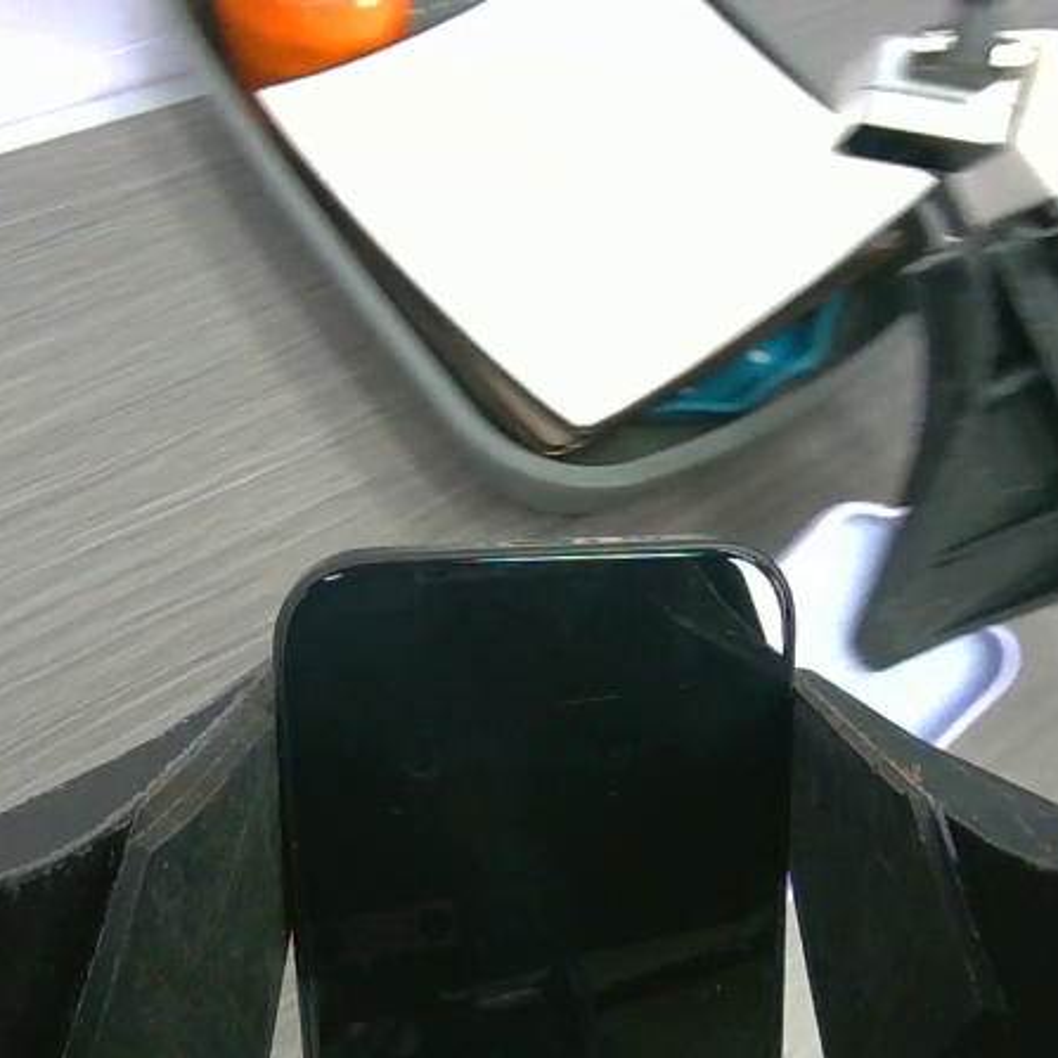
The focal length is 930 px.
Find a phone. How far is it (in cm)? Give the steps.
Position in the image: (536, 734)
Edge pixels: (285, 837), (786, 837)
Size in the image = 786 - 285 = 501 px
Real size ≈ 6.8 cm
Depth = focal length · real size / size in the image = 930 · 6.8 / 501 = 12.6 cm
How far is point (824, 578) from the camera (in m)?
0.276
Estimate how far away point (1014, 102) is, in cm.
23.4
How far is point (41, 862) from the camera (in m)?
0.071
